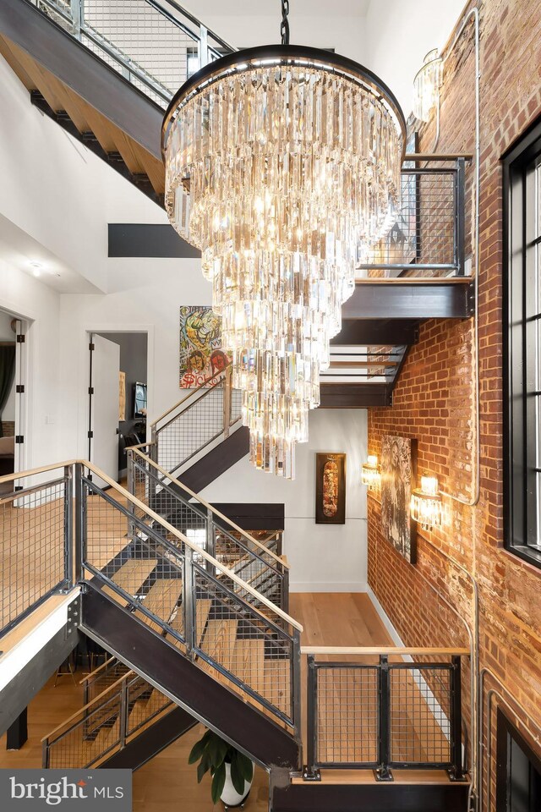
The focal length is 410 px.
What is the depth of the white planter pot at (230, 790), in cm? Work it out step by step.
Edges: (230, 765), (224, 804)
Real span ~ 32.5 cm
Span in the image = sqrt((230 - 224)**2 + (804 - 765)**2) = 39 px
Depth = focal length * real span / span in the image = 410 * 32.5 / 39 = 341.7 cm
